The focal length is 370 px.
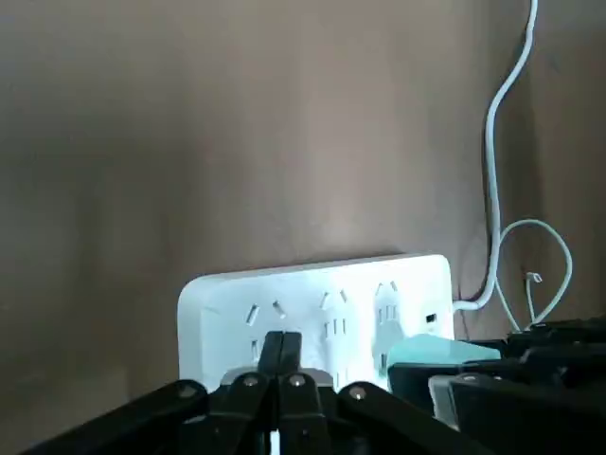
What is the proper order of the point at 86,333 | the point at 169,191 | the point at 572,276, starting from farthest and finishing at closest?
the point at 572,276 → the point at 169,191 → the point at 86,333

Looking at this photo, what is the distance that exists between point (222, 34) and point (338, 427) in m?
0.182

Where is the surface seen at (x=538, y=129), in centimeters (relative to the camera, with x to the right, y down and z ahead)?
(29.6, -13.1, 46.1)

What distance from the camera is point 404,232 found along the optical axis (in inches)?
10.67

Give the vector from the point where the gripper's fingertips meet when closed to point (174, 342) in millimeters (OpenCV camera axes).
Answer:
(-49, -2, 4)

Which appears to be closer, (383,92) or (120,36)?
(120,36)

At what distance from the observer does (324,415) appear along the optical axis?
92mm

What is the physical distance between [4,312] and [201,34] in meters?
0.143

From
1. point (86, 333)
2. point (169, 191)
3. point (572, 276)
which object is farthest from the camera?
point (572, 276)

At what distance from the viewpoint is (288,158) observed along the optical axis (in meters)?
0.206

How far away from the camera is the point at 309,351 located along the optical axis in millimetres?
171

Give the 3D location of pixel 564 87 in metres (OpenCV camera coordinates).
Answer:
(0.387, -0.216, 0.541)

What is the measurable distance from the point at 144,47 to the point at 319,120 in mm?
102

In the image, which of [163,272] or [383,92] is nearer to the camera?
[163,272]

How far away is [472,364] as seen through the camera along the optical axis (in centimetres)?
16.4

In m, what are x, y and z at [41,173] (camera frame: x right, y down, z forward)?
(-0.096, -0.022, 0.133)

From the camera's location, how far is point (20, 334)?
0.127m

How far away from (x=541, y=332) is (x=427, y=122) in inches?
7.05

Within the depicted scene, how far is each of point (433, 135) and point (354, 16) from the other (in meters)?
0.112

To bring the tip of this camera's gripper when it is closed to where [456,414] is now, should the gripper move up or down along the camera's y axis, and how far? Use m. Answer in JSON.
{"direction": "down", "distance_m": 0.022}

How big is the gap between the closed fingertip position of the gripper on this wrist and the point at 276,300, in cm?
2.2

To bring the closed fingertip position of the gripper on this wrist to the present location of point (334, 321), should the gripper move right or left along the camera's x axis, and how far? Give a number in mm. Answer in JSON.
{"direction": "right", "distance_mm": 23}

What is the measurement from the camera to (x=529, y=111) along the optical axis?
0.446m

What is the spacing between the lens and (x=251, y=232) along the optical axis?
188 mm

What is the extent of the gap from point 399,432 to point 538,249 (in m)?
0.434

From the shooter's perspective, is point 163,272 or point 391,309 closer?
point 163,272

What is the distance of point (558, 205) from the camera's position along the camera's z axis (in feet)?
1.611
